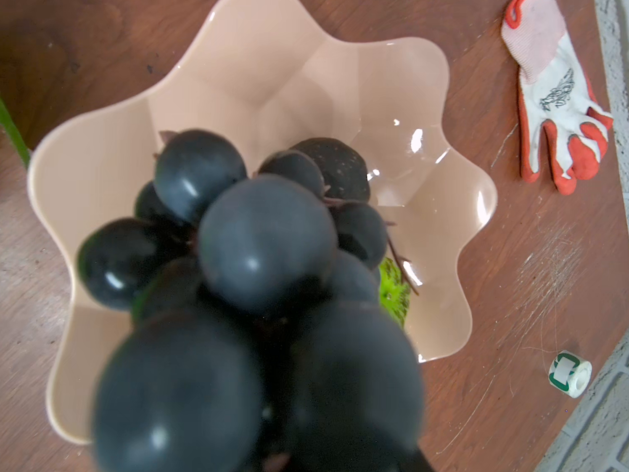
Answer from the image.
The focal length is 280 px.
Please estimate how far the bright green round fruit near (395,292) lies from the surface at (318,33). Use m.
0.136 metres
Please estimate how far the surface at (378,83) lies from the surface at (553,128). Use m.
0.254 metres
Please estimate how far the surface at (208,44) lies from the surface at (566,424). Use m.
0.729 metres
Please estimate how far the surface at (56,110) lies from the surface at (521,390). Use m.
0.567 metres
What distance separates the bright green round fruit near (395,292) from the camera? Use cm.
17.1 centimetres
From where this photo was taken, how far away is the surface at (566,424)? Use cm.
49.7 centimetres
